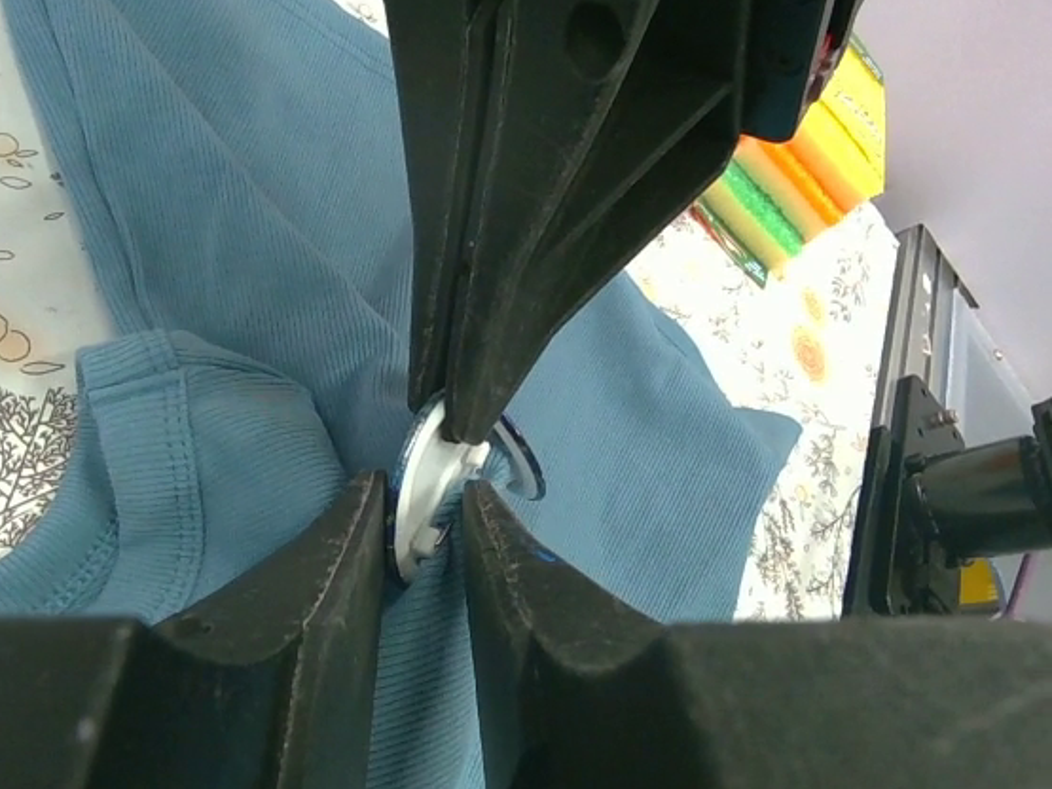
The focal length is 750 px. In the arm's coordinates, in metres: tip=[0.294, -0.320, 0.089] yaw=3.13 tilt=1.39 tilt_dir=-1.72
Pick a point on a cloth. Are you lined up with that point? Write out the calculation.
Cloth: at (241, 190)
Going straight down, the gripper lands at: (423, 491)
Offset right in the picture ≈ -0.033 m
Offset up in the picture ≈ 0.091 m
Picture right, in the arm's axes = (cos(yaw), sin(yaw)) = (cos(3.13), sin(3.13)) = (-1.000, 0.012)
Picture up, in the arm's axes = (-sin(yaw), cos(yaw)) = (-0.012, -1.000)
Move = offset right · picture right + offset up · picture up = -0.033 · (-1.000, 0.012) + 0.091 · (-0.012, -1.000) = (0.032, -0.091) m
Goal = tip + move = (0.294, -0.320) + (0.032, -0.091) = (0.326, -0.411) m
Length of the move = √(0.032² + (-0.091)²) = 0.096 m
Lined up (within 0.02 m)? 0.096 ≥ 0.02, so no
